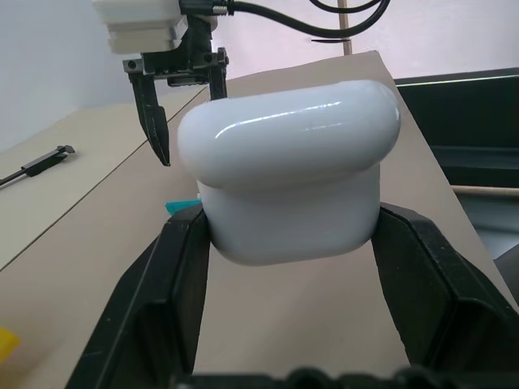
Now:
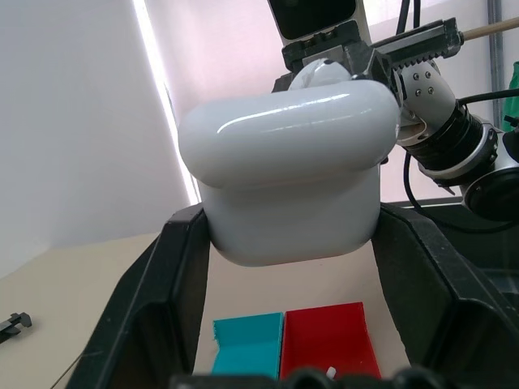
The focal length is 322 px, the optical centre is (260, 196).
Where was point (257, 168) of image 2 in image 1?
moved
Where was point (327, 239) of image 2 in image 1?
moved
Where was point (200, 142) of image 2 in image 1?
moved
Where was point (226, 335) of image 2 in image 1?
hidden
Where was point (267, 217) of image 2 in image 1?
moved
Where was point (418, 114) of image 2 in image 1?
out of view
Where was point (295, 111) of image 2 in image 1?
moved
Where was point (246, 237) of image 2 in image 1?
moved
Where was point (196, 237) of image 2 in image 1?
on the gripper
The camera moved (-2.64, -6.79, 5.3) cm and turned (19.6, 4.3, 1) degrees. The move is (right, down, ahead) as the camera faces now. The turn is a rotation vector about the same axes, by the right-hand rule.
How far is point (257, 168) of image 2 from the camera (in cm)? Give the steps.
Match in image 1: it moved, so can't triangulate
Depth ~ 7.3 cm
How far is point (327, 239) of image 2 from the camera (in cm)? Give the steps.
Match in image 1: it moved, so can't triangulate
Depth ~ 9.1 cm
